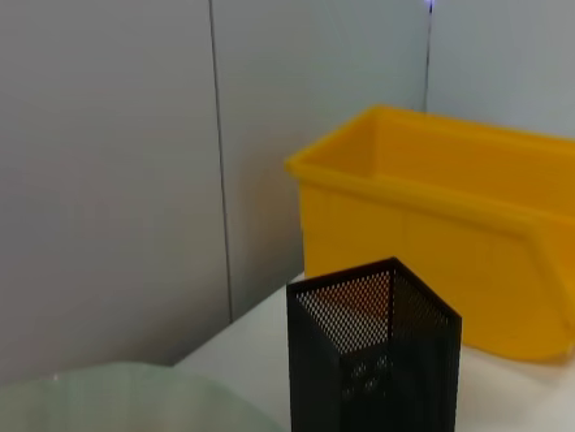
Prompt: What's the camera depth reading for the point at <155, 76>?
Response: about 50.5 centimeters

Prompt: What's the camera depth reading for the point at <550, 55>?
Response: about 82.9 centimeters

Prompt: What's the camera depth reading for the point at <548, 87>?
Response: about 84.5 centimeters

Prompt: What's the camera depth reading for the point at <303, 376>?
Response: about 43.9 centimeters

